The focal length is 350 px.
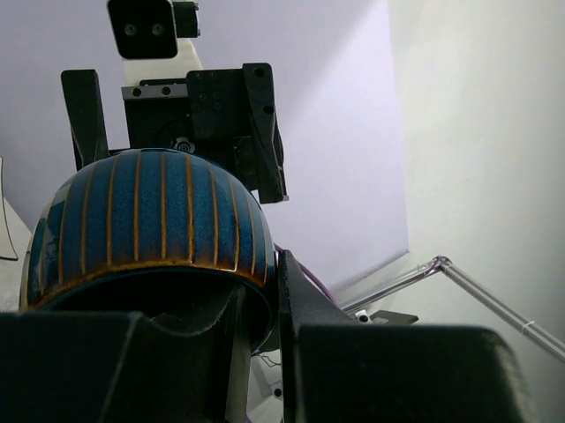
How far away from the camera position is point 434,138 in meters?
1.02

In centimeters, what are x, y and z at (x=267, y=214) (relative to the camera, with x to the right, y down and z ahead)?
(-3.4, 0.2, 88.4)

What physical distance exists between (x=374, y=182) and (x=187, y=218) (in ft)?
2.95

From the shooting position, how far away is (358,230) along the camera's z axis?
1.00 m

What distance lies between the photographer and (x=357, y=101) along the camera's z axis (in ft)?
2.75

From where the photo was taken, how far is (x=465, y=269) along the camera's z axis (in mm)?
1311

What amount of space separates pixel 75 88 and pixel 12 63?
54.7 cm

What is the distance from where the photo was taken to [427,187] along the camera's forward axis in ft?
3.56

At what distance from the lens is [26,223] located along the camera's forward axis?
70.1 centimetres

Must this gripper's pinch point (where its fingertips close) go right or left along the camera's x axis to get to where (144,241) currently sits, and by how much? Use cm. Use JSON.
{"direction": "left", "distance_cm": 3.2}

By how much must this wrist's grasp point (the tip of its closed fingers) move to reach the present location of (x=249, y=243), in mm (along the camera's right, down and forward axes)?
(-4, -8, -38)

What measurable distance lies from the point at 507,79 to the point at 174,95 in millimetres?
1104

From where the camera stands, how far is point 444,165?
107.0 centimetres

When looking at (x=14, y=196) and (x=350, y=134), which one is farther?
(x=350, y=134)

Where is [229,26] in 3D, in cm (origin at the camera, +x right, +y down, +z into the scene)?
(-10.3, -37.2, 68.1)

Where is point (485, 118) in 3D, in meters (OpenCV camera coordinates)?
(0.620, -0.290, 1.040)

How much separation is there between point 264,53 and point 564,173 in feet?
3.96

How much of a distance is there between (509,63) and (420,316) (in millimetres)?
904

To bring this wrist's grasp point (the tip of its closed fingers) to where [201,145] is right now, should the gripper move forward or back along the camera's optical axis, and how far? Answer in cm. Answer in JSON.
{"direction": "forward", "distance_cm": 10.7}

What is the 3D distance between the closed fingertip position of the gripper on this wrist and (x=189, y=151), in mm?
140

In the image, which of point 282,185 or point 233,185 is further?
point 282,185

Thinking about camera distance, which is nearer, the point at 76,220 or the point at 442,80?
the point at 76,220

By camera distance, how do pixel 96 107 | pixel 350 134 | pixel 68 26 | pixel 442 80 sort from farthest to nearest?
1. pixel 442 80
2. pixel 350 134
3. pixel 68 26
4. pixel 96 107

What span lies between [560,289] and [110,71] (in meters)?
1.96

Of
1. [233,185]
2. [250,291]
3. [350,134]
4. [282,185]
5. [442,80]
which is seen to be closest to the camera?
[250,291]

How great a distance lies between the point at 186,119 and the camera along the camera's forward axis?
0.859 feet

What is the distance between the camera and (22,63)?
601mm
